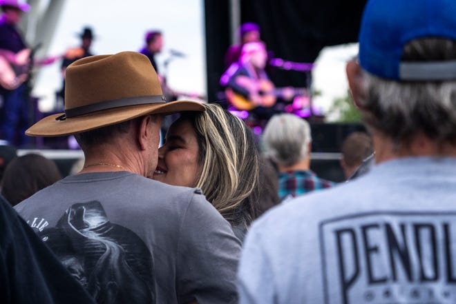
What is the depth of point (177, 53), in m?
10.703
